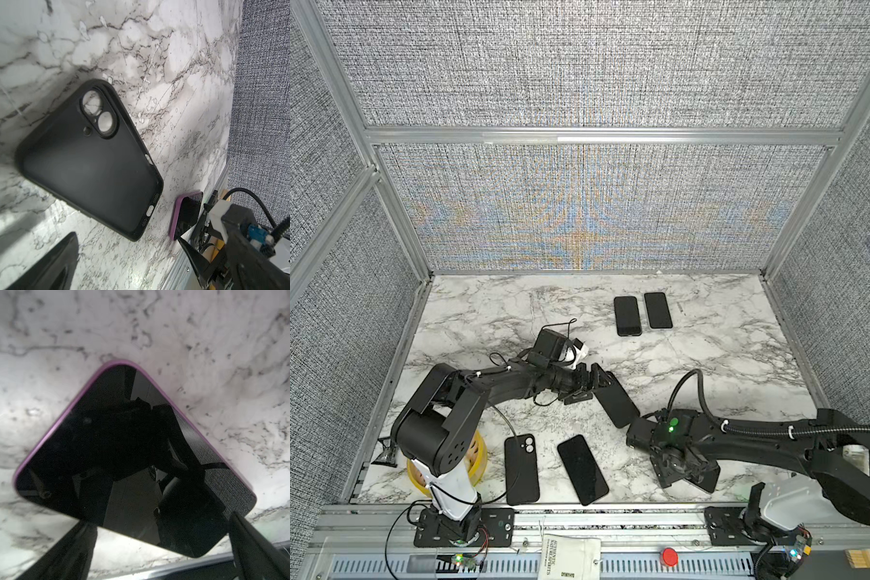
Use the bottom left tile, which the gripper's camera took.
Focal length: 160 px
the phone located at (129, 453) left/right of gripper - left
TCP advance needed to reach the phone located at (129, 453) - 7 millimeters
